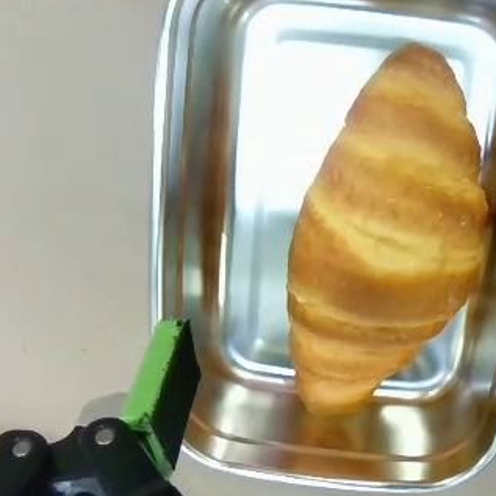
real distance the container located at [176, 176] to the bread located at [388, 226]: 6.8 cm.
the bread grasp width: 6.5 cm.
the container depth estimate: 17.4 cm.
